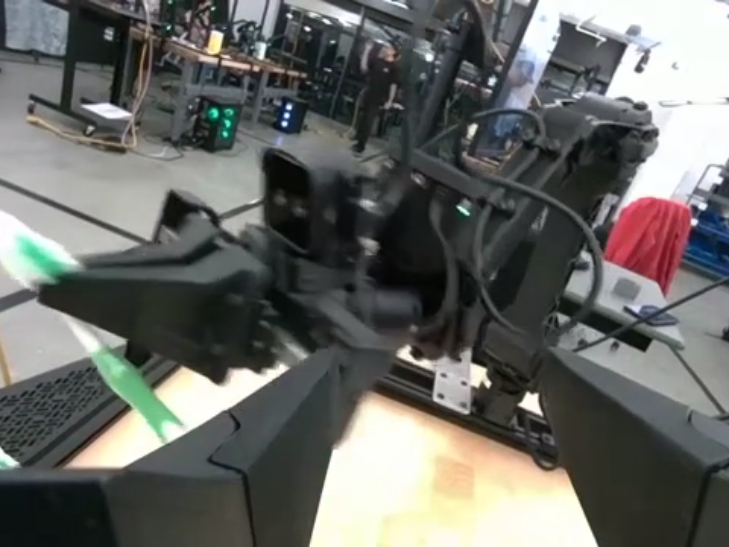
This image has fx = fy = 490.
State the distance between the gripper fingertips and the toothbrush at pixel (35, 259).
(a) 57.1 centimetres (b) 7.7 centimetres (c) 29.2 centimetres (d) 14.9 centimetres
(d)
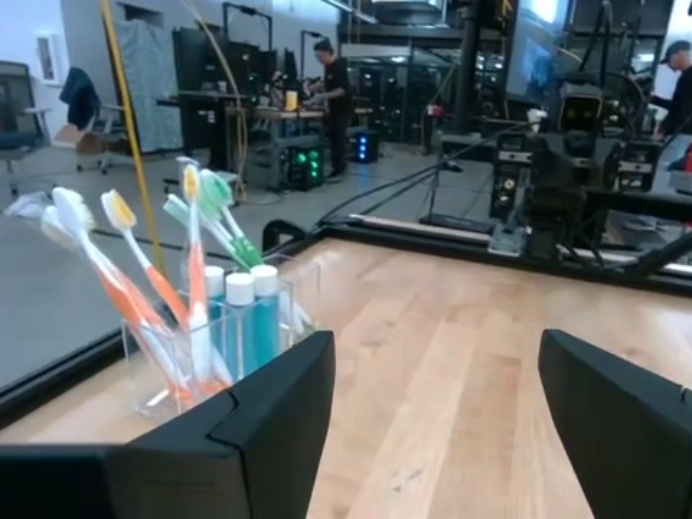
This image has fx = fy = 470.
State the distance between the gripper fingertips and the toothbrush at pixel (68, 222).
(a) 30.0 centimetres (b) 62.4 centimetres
(a)
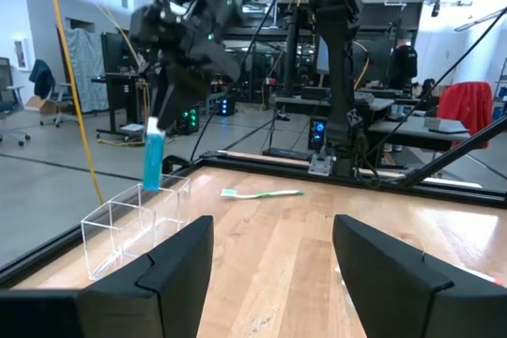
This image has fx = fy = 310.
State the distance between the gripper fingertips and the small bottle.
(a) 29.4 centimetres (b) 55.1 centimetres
(a)
